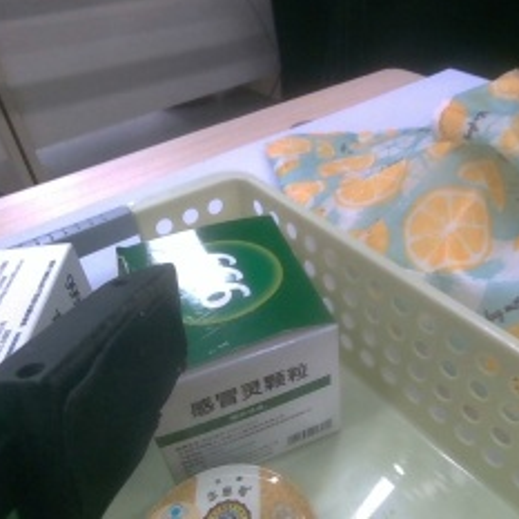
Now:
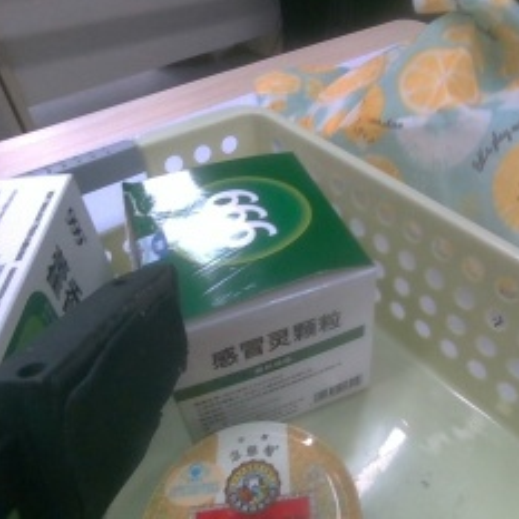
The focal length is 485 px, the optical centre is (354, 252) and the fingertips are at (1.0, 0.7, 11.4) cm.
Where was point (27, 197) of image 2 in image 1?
[32, 266]
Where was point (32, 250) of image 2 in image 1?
[34, 316]
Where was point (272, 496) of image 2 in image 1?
out of view
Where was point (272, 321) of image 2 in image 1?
[245, 374]
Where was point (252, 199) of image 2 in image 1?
[231, 262]
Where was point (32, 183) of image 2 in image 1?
[36, 253]
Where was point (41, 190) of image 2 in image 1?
[44, 259]
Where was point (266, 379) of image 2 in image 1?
[241, 425]
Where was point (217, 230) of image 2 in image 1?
[198, 292]
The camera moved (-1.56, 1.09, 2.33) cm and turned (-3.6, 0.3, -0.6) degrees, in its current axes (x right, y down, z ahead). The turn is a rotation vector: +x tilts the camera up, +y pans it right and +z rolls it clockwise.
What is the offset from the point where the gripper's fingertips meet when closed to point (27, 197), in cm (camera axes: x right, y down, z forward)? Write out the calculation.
Match in image 1: (32, 266)
Lens distortion: small
Without the rotation = (32, 266) rotated by (3.6, -0.3, 0.6) degrees = (28, 232)
Shift in y = 232 - 197 = 35 px
Pixels from centre = 232 - 252 = -20 px
Depth = (focal length * move down - pixels from centre * move ahead) / shift = (485 * 1.09 - (-20) * 2.33) / 35 = (528.65 - (-46.6)) / 35 = 575.25 / 35 = 16.4 cm
Right of the camera = (x - centre x) * depth / focal length = (27 - 354) * 16.4 / 485 = -11.1 cm
Down from the camera = (y - centre y) * depth / focal length = (197 - 252) * 16.4 / 485 = -1.9 cm
From the fingertips = (right, down, depth) - fingertips = (-11.1, -1.9, 16.4) - (1.0, 0.7, 11.4) = (-12.1, -2.6, 5.0) cm
Between the fingers? no
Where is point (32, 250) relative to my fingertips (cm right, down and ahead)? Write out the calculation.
Match in image 1: (34, 316)
Lens distortion: small
Without the rotation = (34, 316) rotated by (3.6, -0.3, 0.6) degrees = (32, 282)
Shift in y = 282 - 250 = 32 px
Pixels from centre = 282 - 252 = 30 px
Depth = (focal length * move down - pixels from centre * move ahead) / shift = (485 * 1.09 - 30 * 2.33) / 32 = (528.65 - 69.9) / 32 = 458.75 / 32 = 14.3 cm
Right of the camera = (x - centre x) * depth / focal length = (32 - 354) * 14.3 / 485 = -9.5 cm
Down from the camera = (y - centre y) * depth / focal length = (250 - 252) * 14.3 / 485 = -0.1 cm
From the fingertips = (right, down, depth) - fingertips = (-9.5, -0.1, 14.3) - (1.0, 0.7, 11.4) = (-10.5, -0.8, 2.9) cm
Between the fingers? no
